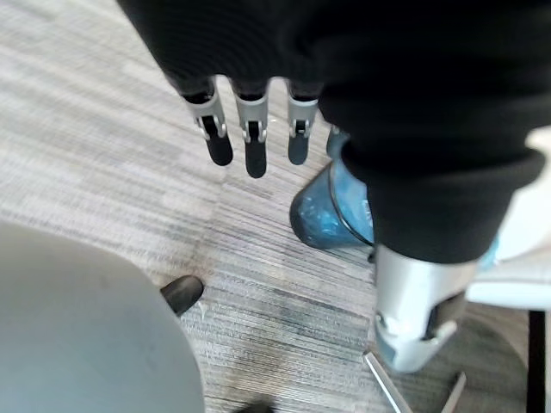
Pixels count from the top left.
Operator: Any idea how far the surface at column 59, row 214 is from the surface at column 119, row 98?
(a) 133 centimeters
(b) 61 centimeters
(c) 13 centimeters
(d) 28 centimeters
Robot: d
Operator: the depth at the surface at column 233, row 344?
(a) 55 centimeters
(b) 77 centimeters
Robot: a
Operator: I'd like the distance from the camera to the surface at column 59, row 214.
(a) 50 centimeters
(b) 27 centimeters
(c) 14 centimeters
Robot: a
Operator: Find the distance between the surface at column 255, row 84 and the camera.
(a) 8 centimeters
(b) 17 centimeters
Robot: a
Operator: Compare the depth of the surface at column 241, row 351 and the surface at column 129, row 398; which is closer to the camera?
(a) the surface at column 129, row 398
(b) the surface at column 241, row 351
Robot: a
